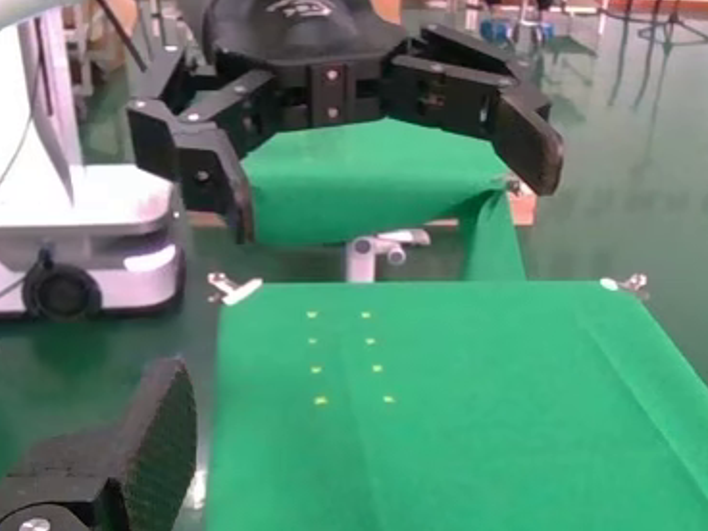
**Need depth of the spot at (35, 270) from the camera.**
Approximately 6.0 feet.

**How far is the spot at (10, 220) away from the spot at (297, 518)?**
Approximately 4.2 feet.

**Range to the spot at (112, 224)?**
Approximately 6.0 feet.

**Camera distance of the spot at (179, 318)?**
Approximately 6.2 feet.

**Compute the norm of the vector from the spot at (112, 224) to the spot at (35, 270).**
Approximately 0.6 feet.

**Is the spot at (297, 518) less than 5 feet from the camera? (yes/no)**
Yes.

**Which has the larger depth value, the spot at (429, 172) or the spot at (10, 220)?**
The spot at (10, 220).

